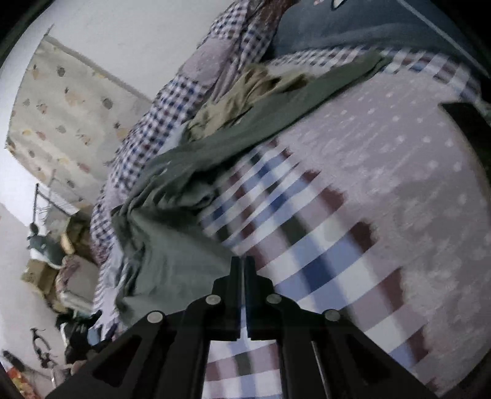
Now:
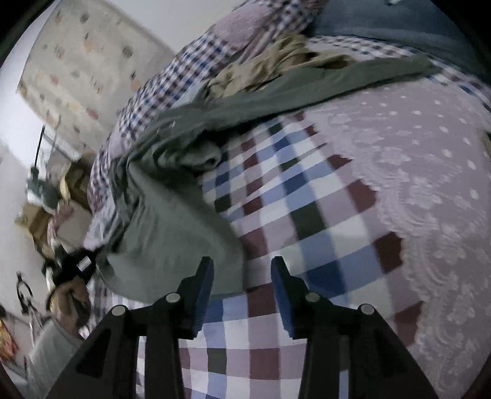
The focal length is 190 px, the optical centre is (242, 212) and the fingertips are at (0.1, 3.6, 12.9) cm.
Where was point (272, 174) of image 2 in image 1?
[260, 199]
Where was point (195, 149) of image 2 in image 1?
[189, 190]
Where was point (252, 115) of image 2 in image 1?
[234, 150]
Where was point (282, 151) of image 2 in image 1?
[265, 177]
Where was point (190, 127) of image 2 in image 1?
[181, 170]
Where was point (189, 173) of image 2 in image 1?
[189, 213]
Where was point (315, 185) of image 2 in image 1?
[295, 200]
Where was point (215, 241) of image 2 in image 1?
[222, 266]
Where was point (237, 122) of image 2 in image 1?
[222, 160]
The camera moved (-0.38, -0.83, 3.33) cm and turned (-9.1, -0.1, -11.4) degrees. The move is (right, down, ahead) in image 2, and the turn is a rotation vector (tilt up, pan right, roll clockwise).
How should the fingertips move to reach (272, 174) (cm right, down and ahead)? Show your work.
Match in image 1: (260, 199)
Lens distortion: small
Without the rotation = (260, 199) rotated by (9.1, 0.1, 11.4) degrees = (266, 172)
Parallax in x = 266 − 272 = -6 px, too small to triangulate
Estimated depth ≈ 20.5 cm
Right of the camera = (x − centre x) × depth / focal length = (272 − 242) × 20.5 / 190 = 3.2 cm
Down from the camera = (y − centre y) × depth / focal length = (174 − 212) × 20.5 / 190 = -4.1 cm
Offset = (right, down, depth) − fingertips = (3.2, -4.1, 20.5) − (0.1, 3.6, 12.9) = (3.1, -7.7, 7.6) cm
Would closing now pinch that exact spot? no
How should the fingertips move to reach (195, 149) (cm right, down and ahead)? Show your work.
Match in image 1: (189, 190)
Lens distortion: small
Without the rotation = (189, 190) rotated by (9.1, 0.1, 11.4) degrees = (196, 148)
Parallax in x = 196 − 195 = 1 px, too small to triangulate
Estimated depth ≈ 28.9 cm
Right of the camera ≈ -7.5 cm
Down from the camera ≈ -10.3 cm
Offset = (right, down, depth) − fingertips = (-7.5, -10.3, 28.9) − (0.1, 3.6, 12.9) = (-7.6, -13.9, 16.0) cm
Would closing now pinch that exact spot? no
